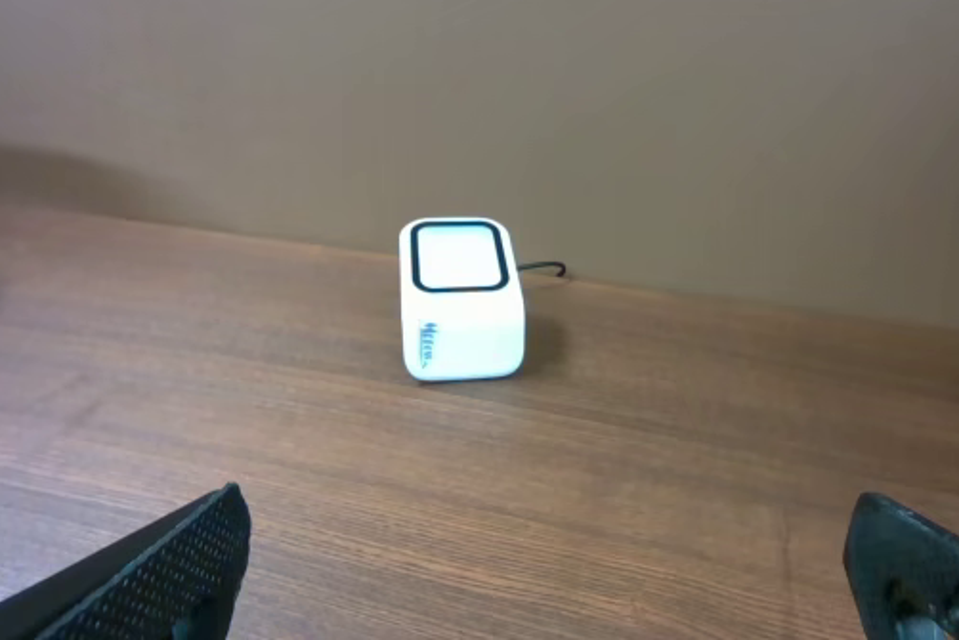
<question>What depth would a depth sensor at the camera report for the white scanner?
A: 24.5 centimeters
B: 44.9 centimeters
C: 13.4 centimeters
D: 7.3 centimeters</question>
<answer>B</answer>
<question>Would you say the white scanner is wider than 4 centimeters?
A: Yes
B: No</question>
<answer>A</answer>
